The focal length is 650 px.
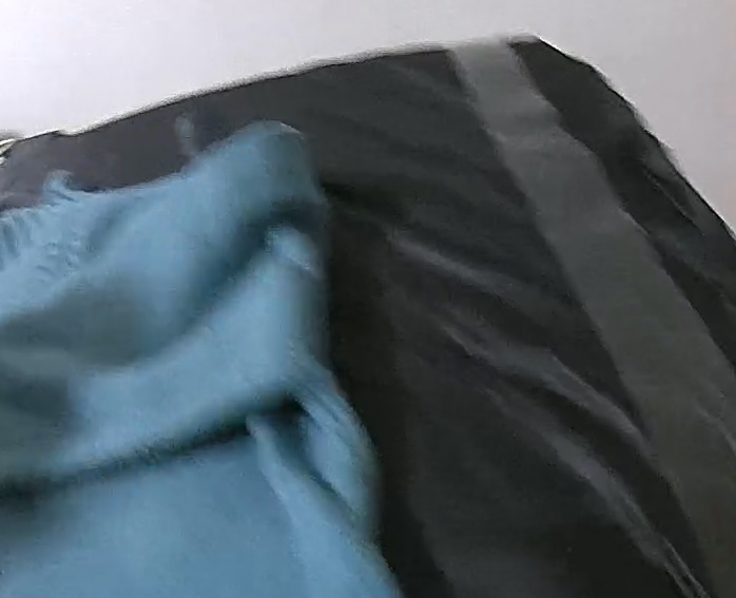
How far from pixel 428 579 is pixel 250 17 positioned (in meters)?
0.870

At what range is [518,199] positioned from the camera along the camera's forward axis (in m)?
0.337

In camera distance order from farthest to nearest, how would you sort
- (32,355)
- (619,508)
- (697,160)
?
(697,160), (32,355), (619,508)

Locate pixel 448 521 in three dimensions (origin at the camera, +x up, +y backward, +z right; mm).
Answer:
(-73, -204, 27)

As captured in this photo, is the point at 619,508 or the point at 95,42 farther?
the point at 95,42

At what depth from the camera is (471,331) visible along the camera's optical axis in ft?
0.878

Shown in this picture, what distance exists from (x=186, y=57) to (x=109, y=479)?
0.853 meters

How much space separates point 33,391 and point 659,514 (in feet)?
0.854

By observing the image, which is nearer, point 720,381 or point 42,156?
point 720,381

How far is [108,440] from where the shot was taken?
9.66 inches

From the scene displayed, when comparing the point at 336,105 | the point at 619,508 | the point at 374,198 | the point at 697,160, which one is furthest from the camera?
the point at 697,160

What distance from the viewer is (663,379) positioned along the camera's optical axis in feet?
0.774

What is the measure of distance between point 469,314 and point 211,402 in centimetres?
11.5

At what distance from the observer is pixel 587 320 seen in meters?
0.265

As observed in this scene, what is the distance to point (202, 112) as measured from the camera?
0.492m

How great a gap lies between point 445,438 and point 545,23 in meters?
0.743

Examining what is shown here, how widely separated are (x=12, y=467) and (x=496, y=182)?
0.280 m

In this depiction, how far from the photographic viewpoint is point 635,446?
0.706ft

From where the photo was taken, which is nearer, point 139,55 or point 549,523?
point 549,523

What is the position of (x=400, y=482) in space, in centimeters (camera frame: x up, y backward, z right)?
(-6.3, -21.8, 1.1)

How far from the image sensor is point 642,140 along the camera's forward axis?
37.7cm

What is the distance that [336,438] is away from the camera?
0.700 ft

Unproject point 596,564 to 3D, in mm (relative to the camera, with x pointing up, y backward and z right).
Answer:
(-81, -185, 73)
